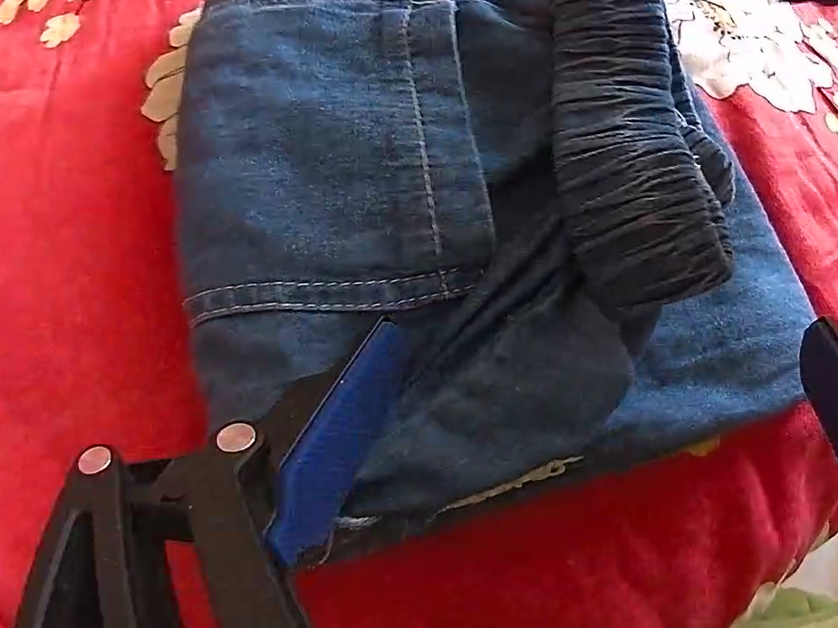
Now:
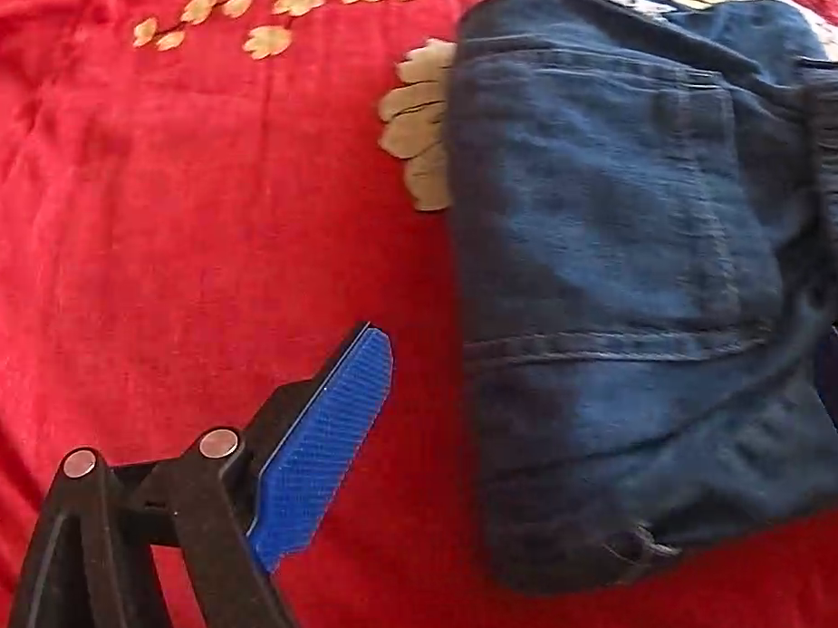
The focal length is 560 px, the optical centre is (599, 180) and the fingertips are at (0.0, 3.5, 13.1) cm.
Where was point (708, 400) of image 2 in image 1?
[412, 356]
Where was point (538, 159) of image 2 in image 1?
[241, 100]
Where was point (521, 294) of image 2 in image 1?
[212, 245]
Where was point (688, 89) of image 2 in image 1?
[414, 6]
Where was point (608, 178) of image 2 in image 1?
[308, 112]
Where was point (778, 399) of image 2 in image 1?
[488, 354]
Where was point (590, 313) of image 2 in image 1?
[276, 260]
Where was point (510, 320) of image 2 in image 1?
[203, 273]
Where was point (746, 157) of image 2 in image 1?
[482, 74]
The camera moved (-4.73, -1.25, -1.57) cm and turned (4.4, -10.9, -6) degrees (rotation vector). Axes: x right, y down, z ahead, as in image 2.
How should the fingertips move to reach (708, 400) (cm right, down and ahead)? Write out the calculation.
Match in image 1: (412, 356)
Lens distortion: too large to triangulate
Estimated depth ≈ 12.0 cm
Right of the camera ≈ 2.5 cm
Down from the camera ≈ 5.1 cm
From the fingertips = (right, down, depth) - fingertips = (2.5, 5.1, 12.0) - (0.0, 3.5, 13.1) = (2.5, 1.6, -1.1) cm
If I closed now, would that point be between the fingertips? maybe
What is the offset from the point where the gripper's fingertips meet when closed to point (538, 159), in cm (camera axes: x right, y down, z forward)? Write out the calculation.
Match in image 1: (241, 100)
Lens distortion: too large to triangulate
Estimated depth ≈ 15.4 cm
Right of the camera = (x - centre x) * depth / focal length = (538 - 599) * 15.4 / 560 = -1.7 cm
Down from the camera = (y - centre y) * depth / focal length = (159 - 180) * 15.4 / 560 = -0.6 cm
From the fingertips = (right, down, depth) - fingertips = (-1.7, -0.6, 15.4) - (0.0, 3.5, 13.1) = (-1.7, -4.1, 2.3) cm
If I closed now, would that point be between the fingertips? no
